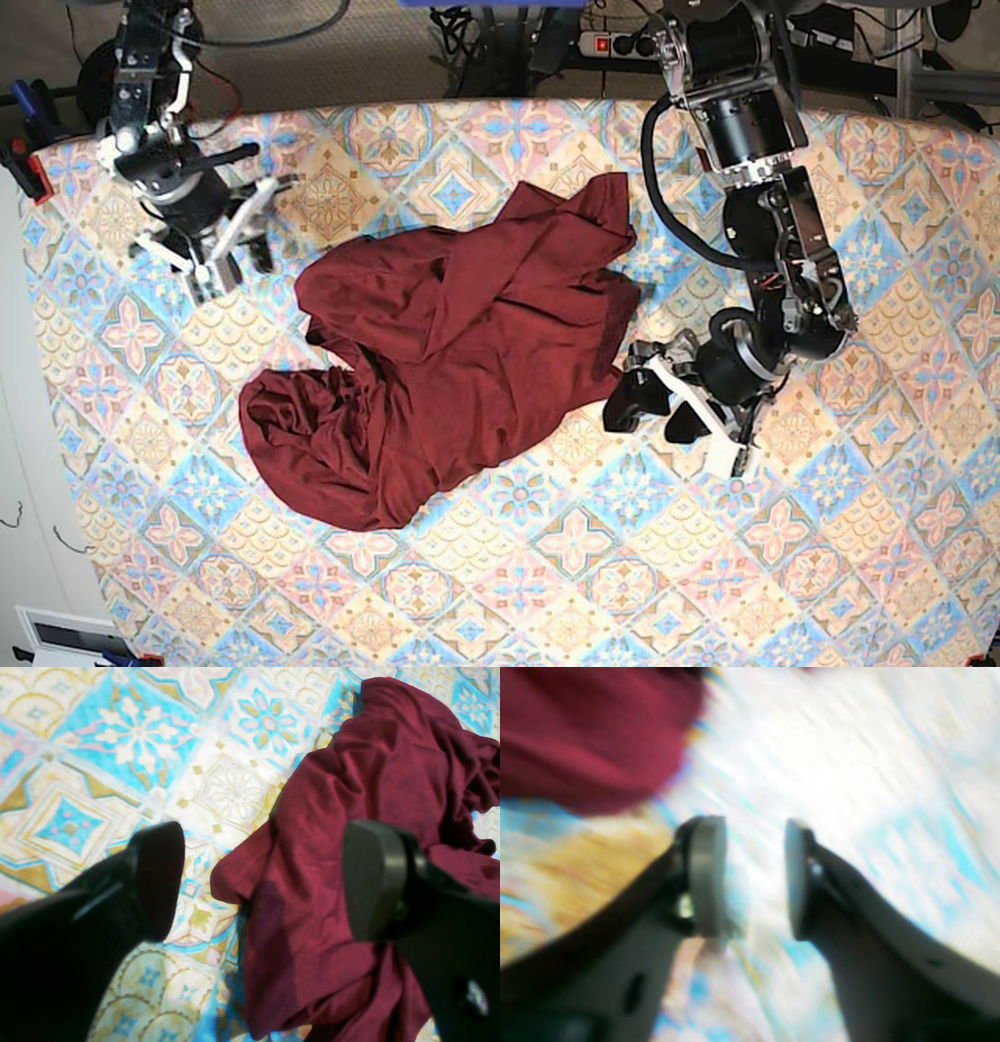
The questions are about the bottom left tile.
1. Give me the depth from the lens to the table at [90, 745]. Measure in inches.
Looks like 8.6 in.
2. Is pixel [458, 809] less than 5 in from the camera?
No
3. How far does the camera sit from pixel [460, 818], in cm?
That's 30.0 cm.
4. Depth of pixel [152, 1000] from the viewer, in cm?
Depth: 18.9 cm.
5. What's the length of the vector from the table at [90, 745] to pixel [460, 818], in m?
~0.365 m
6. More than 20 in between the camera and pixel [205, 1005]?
No
